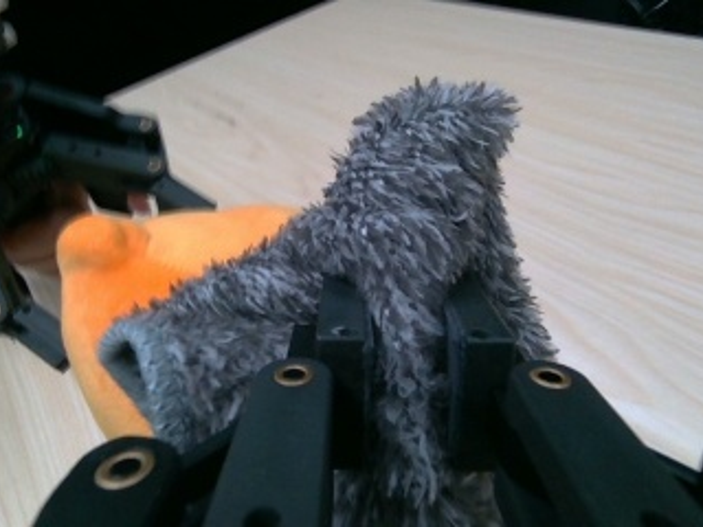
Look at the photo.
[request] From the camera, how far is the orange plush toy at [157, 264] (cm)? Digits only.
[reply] 13.8
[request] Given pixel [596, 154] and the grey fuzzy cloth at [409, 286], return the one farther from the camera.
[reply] pixel [596, 154]
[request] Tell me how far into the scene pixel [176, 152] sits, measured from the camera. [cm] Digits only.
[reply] 42.5
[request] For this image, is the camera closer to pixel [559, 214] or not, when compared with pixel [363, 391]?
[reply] nope
